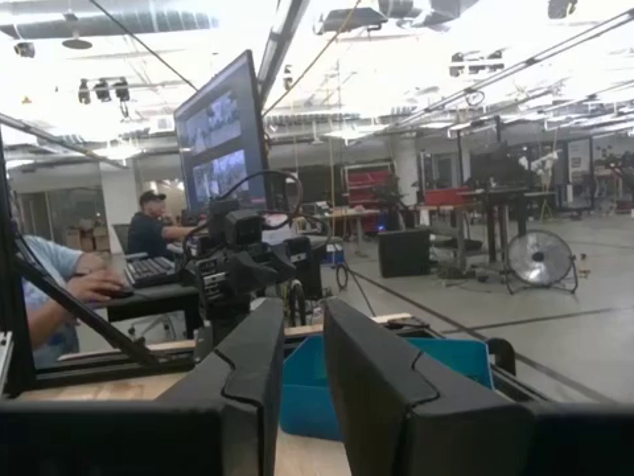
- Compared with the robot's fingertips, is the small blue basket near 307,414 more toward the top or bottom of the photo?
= bottom
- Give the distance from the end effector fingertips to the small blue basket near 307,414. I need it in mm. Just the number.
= 442
